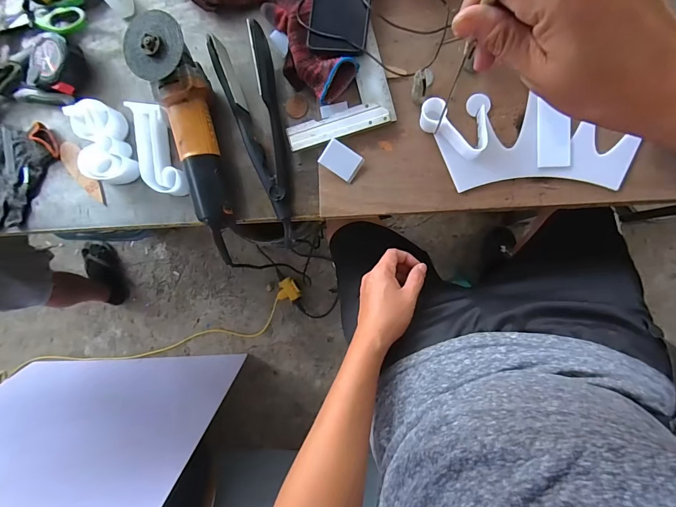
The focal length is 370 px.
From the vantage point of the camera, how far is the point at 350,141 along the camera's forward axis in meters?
0.513

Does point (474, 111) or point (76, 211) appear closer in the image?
point (474, 111)

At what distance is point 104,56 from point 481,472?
0.775m

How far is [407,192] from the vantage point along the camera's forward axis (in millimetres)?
504

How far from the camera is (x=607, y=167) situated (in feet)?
1.516

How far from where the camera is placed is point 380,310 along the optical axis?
45.7 cm

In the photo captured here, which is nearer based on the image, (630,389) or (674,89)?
(674,89)

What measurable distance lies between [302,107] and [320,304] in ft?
2.713

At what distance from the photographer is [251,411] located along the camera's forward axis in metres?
1.298

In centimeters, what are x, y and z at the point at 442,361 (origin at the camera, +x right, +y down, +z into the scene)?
(12.2, 12.7, 43.1)

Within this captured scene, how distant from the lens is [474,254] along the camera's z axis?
123.5cm

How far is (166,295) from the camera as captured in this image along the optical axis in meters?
1.369

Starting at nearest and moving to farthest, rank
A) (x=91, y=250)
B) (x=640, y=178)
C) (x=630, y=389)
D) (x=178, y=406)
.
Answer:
(x=630, y=389) → (x=640, y=178) → (x=178, y=406) → (x=91, y=250)

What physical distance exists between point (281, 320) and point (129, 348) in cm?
60.2

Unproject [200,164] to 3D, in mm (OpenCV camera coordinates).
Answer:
(-192, -124, 509)

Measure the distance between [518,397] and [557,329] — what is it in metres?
0.153

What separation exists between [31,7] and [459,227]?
3.781ft

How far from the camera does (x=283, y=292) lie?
4.142ft

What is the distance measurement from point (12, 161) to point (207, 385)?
895mm

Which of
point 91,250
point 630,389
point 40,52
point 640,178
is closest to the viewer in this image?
point 630,389

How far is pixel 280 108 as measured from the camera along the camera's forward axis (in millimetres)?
556

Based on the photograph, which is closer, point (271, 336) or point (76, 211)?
point (76, 211)

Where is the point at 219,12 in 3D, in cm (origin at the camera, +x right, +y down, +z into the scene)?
(-18.4, -37.4, 56.7)
